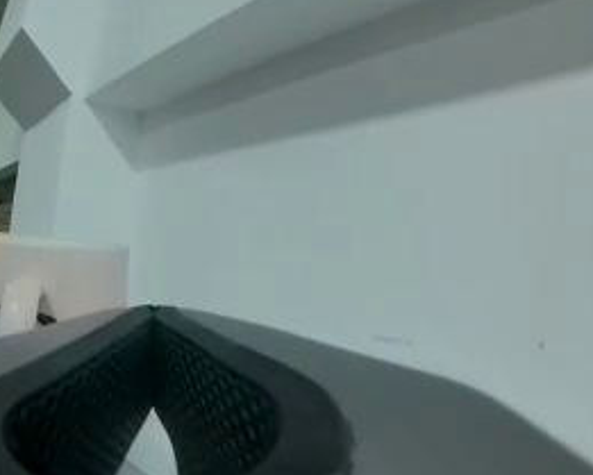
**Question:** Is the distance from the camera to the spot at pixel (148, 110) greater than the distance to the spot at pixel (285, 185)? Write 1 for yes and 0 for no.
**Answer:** 1

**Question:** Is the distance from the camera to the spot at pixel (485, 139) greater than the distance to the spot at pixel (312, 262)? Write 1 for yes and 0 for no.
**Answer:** 0

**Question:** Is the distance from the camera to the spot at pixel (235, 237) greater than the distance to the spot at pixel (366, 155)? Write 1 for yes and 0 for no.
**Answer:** 1

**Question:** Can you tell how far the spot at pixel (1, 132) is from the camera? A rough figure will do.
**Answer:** 121 cm

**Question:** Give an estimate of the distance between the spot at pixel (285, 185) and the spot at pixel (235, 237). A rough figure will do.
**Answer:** 13 cm

